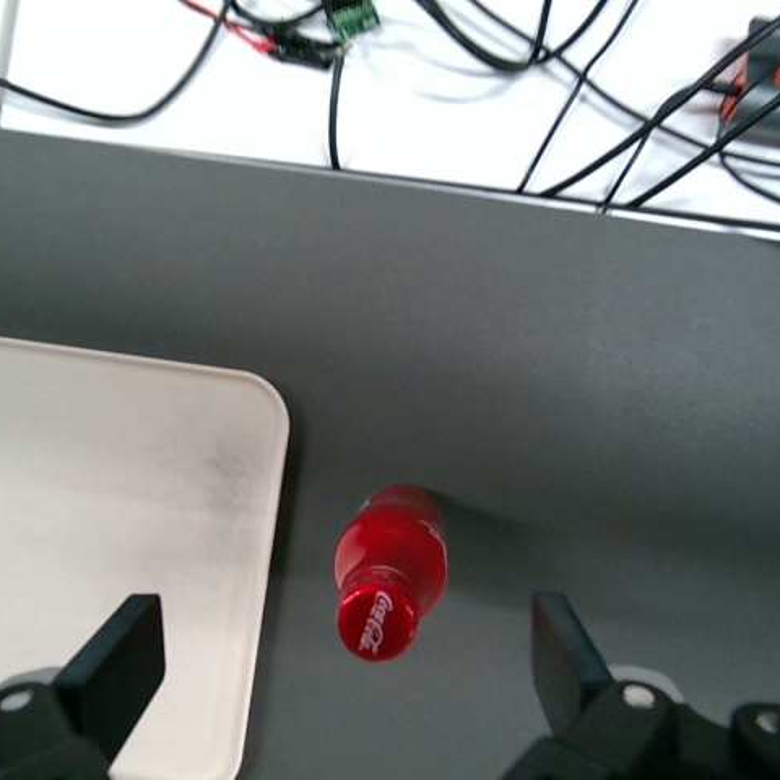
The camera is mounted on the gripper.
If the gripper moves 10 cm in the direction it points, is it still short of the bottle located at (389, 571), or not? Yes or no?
No

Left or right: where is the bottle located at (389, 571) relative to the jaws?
Right

